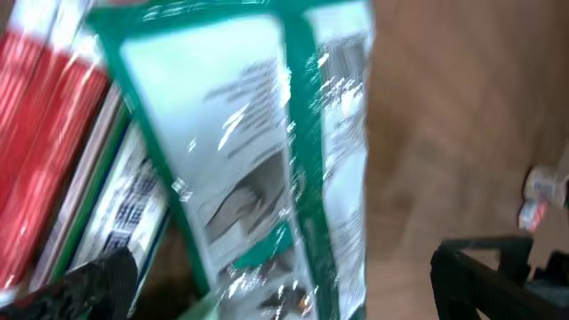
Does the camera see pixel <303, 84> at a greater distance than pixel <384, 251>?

no

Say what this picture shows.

It shows a blurry close-up of a glossy green-and-white packet beside a row of colourful items on a brown surface, with dark gripper fingers at the lower corners.

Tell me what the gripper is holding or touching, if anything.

The gripper doesn't appear to be holding anything, as its dark fingers are spread apart on either side of the view.

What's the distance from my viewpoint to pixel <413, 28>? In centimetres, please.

about 22.4 cm

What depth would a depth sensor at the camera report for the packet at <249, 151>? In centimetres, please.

about 12.8 cm

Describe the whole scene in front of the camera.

A shiny white packet with green edges and printed text lies in the middle of the view, with red, white and green items packed side by side to its left. A brown wood-like surface fills the right side, with a small blurry white and red object near the right edge. Dark gripper parts show at the lower left and lower right corners.

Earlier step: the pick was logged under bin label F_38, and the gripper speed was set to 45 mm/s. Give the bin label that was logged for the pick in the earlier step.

The bin label logged for the pick was F_38.

